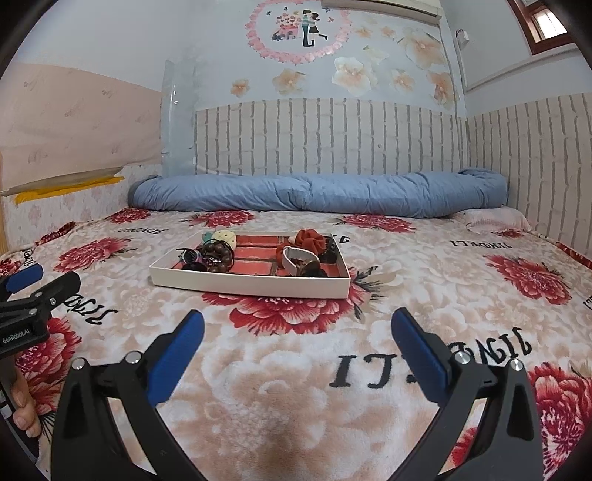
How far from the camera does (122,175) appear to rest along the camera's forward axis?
956 millimetres

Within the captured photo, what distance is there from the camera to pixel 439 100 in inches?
41.36

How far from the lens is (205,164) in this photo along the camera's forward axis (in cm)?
137.0

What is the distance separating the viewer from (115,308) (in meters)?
0.262

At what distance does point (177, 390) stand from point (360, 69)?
5.251ft

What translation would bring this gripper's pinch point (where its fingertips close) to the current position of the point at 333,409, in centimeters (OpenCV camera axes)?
(3.0, 10.3, 2.3)

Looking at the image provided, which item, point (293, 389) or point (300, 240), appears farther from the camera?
point (300, 240)

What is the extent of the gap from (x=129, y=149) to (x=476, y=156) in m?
2.105

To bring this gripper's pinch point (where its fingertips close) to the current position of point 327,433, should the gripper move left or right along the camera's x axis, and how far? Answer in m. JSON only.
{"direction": "right", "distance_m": 0.022}

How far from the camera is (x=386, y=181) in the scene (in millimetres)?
954

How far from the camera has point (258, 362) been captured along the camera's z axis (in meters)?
0.209

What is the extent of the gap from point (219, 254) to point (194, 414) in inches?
12.48

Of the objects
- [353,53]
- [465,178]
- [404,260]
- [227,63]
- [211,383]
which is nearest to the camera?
[211,383]

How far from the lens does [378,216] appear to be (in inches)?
35.20

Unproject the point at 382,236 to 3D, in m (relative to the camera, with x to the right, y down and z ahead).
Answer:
(0.233, -0.015, 0.587)

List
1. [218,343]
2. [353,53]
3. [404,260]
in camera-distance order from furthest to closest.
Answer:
[353,53] > [404,260] > [218,343]

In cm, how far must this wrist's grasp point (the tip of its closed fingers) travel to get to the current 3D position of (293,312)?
18.2

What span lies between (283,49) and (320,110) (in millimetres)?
529

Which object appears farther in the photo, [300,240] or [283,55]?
[283,55]

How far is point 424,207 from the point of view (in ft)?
2.786

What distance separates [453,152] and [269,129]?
1201mm

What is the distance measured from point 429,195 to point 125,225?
4.306 ft

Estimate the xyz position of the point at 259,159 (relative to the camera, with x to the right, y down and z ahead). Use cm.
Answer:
(-22.8, -51.3, 132.8)

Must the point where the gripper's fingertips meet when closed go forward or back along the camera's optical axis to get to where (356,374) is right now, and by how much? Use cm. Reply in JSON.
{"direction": "forward", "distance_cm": 6.2}

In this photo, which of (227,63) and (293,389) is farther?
(227,63)

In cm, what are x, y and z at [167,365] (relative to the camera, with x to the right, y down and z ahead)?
(-5.0, 4.7, 6.8)

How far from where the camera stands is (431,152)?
1.177 meters
